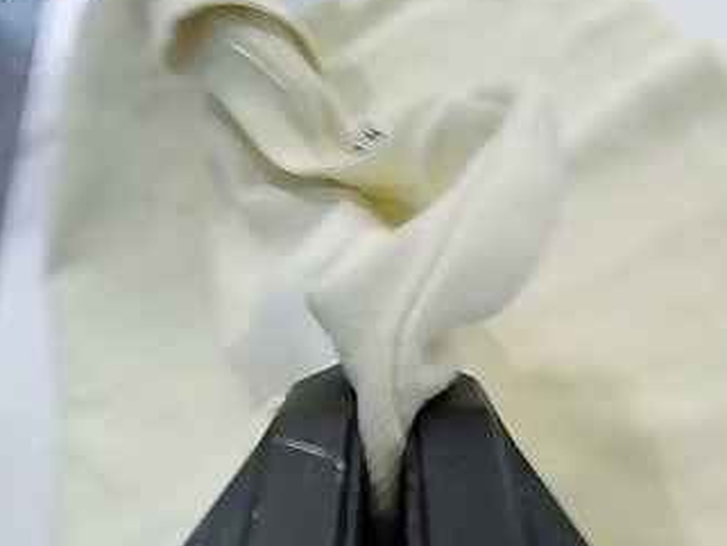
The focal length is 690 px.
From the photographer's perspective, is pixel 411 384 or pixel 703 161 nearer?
pixel 411 384

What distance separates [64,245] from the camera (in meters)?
0.294

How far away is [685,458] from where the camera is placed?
0.141m

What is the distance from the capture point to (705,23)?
20.6 cm

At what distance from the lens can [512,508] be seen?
0.208 feet

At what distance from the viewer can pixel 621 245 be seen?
0.179 m

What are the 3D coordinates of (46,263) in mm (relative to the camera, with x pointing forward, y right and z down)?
(301, -135, -3)

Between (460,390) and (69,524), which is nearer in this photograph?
(460,390)

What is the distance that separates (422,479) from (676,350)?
0.113m

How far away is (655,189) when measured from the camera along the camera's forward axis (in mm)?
185

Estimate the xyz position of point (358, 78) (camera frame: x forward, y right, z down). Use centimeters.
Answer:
(28.3, -0.1, -7.7)

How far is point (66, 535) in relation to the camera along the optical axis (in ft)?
0.706

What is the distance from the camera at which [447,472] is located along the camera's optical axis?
66 mm

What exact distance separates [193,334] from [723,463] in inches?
6.45

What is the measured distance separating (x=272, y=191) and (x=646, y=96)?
0.124 metres

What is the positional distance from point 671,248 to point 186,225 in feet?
0.567

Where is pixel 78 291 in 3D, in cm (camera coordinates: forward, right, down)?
(27.7, -11.2, 0.8)

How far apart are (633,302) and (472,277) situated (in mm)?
98

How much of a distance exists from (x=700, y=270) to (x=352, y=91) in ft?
0.522

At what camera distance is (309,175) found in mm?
236
